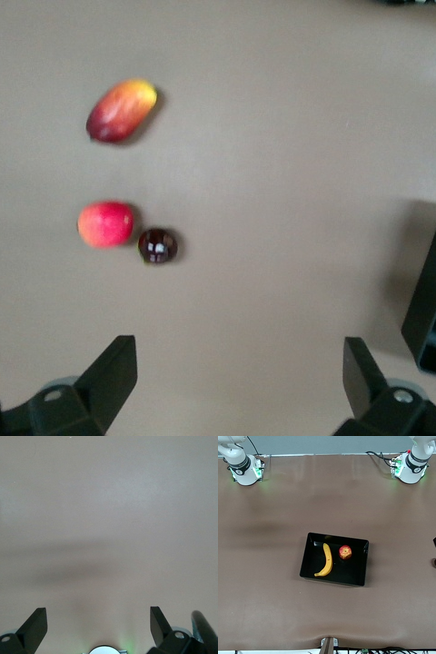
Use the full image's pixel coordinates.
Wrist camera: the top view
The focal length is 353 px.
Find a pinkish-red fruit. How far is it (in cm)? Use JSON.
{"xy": [106, 224], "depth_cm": 52.0}
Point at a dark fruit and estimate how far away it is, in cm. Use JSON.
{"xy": [158, 245], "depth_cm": 53.3}
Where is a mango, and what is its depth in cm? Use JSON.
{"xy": [122, 111], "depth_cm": 51.5}
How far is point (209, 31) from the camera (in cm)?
54.7
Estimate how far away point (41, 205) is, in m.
0.591
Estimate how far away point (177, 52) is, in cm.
55.4
